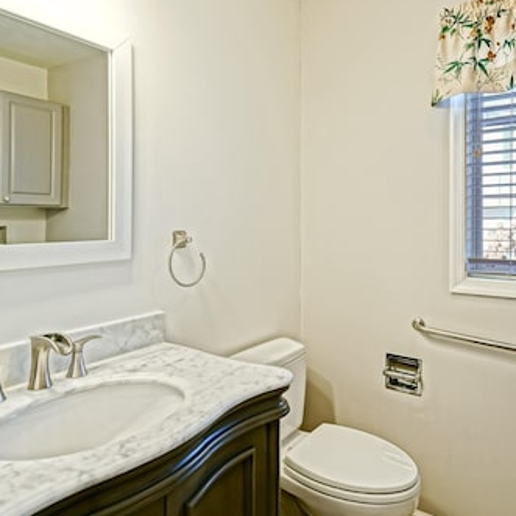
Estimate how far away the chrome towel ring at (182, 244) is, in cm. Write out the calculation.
Endpoints: (186, 231), (186, 288)
Actual size ≈ 20.0 cm
Size in the image = 288 - 231 = 57 px
Focal length ≈ 420 px
Distance = focal length · actual size / size in the image = 420 · 20.0 / 57 = 147.4 cm
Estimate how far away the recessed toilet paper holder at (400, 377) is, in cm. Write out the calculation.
Endpoints: (403, 355), (403, 393)
Actual size ≈ 16.2 cm
Size in the image = 393 - 355 = 38 px
Distance = focal length · actual size / size in the image = 420 · 16.2 / 38 = 179.1 cm
